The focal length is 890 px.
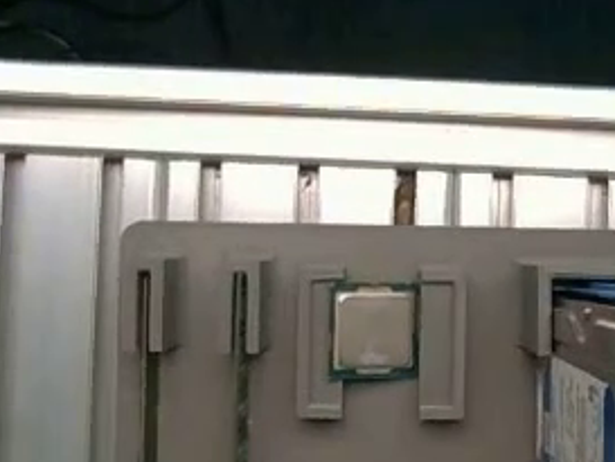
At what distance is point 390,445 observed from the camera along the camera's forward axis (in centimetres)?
35.3

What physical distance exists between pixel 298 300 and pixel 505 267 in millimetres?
84

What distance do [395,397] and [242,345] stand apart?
6.5cm

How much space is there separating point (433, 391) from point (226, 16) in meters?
0.945

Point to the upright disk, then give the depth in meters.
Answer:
(598, 454), 0.249 meters

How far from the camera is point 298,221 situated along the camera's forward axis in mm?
370

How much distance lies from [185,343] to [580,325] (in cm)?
16.0

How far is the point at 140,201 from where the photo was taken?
14.78 inches

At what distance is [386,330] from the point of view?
0.348m

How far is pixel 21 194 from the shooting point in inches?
14.99

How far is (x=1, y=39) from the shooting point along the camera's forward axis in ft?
4.100

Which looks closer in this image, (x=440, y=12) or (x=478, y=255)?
(x=478, y=255)

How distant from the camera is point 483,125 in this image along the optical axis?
36.4 cm

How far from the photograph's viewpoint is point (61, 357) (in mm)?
376

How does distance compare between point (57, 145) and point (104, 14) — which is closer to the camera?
point (57, 145)

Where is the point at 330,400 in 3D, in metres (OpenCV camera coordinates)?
(0.009, 0.066, 0.348)

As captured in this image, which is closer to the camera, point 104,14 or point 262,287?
point 262,287

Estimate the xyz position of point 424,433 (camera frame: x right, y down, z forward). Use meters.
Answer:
(0.047, 0.081, 0.352)
